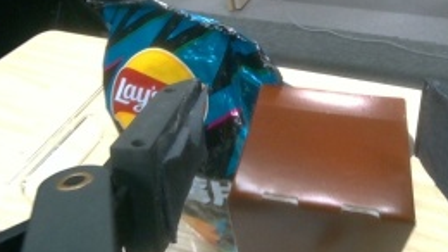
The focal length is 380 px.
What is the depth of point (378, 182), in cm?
10.9
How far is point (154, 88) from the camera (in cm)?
19.7
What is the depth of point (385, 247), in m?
0.111
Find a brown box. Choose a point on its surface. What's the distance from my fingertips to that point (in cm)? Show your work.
Where the fingertips would meet: pixel (307, 107), depth ~ 11.2 cm
Brown box: pixel (321, 202), depth ~ 10.5 cm
Forward = object depth - fingertip depth = 10.5 - 11.2 = -0.7 cm
Right of the fingertips ~ 0.3 cm
Down from the fingertips ~ 2.6 cm
Total distance = sqrt(forward**2 + right**2 + down**2) = sqrt((-0.7)**2 + 0.3**2 + 2.6**2) = 2.7 cm
